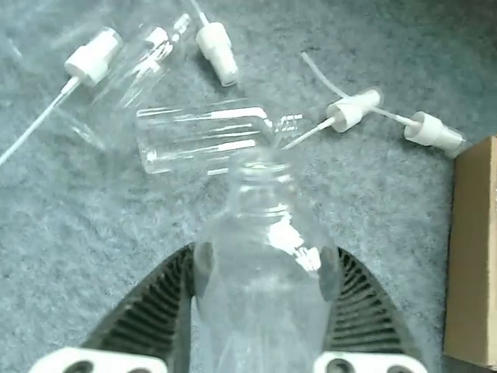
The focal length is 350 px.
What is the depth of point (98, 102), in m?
0.26
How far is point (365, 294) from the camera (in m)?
0.10
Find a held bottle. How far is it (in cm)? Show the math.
Position in the image: (265, 310)
Endpoints: (194, 260), (338, 260)
Size in pixels = 338 - 194 = 144 px
Real size ≈ 4.6 cm
Depth = focal length * real size / size in pixels = 350 * 4.6 / 144 = 11.2 cm
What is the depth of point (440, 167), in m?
0.28
